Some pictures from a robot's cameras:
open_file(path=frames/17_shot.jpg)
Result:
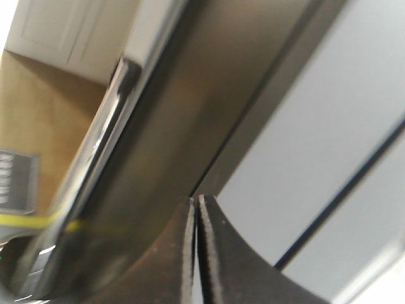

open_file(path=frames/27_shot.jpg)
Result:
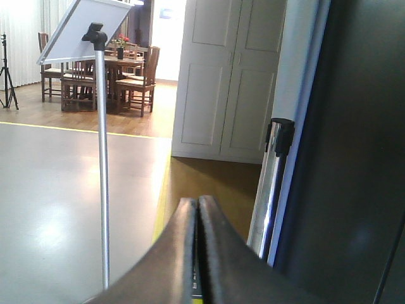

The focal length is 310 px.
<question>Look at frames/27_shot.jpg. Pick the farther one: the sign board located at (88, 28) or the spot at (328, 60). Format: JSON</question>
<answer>{"result": "spot at (328, 60)"}</answer>
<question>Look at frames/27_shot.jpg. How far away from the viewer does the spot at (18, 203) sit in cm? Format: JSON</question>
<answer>{"result_cm": 194.8}</answer>
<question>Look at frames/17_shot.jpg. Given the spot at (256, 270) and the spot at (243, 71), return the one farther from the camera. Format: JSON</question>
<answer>{"result": "spot at (243, 71)"}</answer>
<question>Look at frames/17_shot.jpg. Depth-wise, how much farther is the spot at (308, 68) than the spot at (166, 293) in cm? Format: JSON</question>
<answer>{"result_cm": 19.9}</answer>
